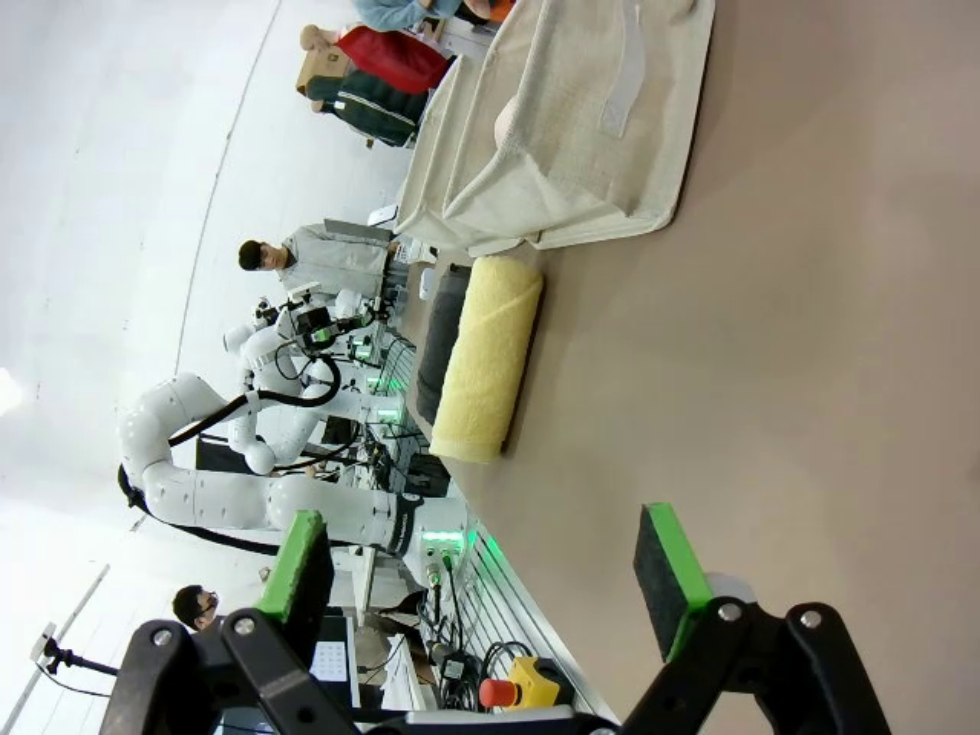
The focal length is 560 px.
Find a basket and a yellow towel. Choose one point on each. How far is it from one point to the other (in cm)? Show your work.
Basket: at (565, 137), depth ≈ 33.4 cm
Yellow towel: at (487, 356), depth ≈ 55.4 cm
Offset in the image plane ≈ 14.3 cm
Depth offset = 55.4 − 33.4 = 22.0 cm
Straight-line distance = √(offset in the image plane² + depth offset²) = √(14.3² + 22.0²) = 26.2 cm
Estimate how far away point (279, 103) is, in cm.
407.8
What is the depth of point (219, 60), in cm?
376.5
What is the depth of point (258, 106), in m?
4.001
